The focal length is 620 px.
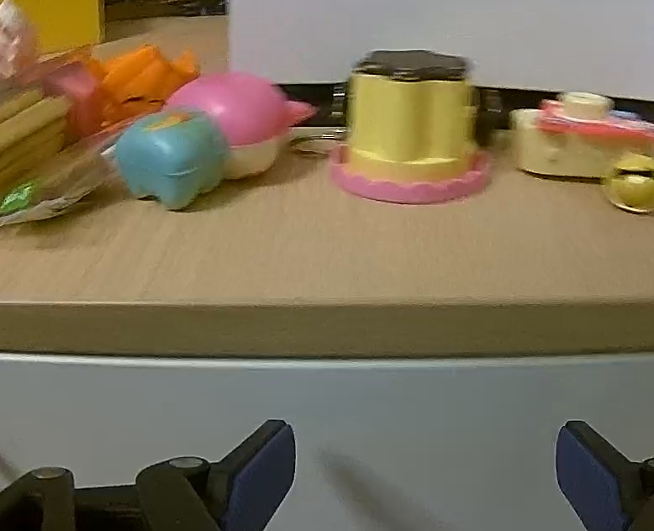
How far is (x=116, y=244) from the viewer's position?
0.18 m

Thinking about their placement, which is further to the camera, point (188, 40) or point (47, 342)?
point (188, 40)

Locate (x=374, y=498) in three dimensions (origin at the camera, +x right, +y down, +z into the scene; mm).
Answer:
(13, 70, 176)

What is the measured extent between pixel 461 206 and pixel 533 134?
0.04m

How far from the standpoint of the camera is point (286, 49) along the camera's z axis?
252mm

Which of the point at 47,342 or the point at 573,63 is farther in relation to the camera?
the point at 573,63

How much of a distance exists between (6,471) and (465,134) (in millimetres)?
191

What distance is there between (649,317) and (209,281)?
119mm

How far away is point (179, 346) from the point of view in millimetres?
161

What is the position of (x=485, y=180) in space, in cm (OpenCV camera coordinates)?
(5.4, -3.0, 20.6)

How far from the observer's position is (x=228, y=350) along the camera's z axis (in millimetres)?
161

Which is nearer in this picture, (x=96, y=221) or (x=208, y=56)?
(x=96, y=221)

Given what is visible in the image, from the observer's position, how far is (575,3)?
233mm

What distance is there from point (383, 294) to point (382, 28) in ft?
0.46

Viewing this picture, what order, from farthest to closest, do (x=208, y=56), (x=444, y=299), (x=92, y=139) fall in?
(x=208, y=56) > (x=92, y=139) > (x=444, y=299)

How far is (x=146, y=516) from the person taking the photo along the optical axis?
0.247 feet

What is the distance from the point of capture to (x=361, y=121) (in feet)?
0.66

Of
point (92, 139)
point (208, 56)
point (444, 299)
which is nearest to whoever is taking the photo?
point (444, 299)

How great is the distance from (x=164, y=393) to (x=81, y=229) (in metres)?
0.07

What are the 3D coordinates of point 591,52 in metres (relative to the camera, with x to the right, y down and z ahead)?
(0.114, -0.095, 0.243)

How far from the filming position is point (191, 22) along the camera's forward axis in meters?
0.59

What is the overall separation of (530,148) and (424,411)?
10.9cm

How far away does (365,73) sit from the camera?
0.647 feet
